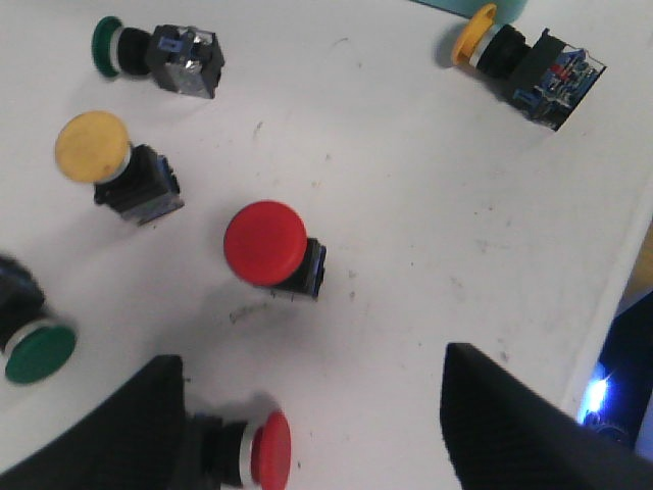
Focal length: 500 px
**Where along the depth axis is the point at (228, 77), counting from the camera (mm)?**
336 millimetres

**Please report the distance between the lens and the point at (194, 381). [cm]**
28.0 centimetres

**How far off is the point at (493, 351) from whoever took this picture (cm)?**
27.2 centimetres

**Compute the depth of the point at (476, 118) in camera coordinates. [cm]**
31.2 centimetres

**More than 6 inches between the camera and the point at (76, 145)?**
yes

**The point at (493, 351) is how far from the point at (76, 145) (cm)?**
23.8 centimetres

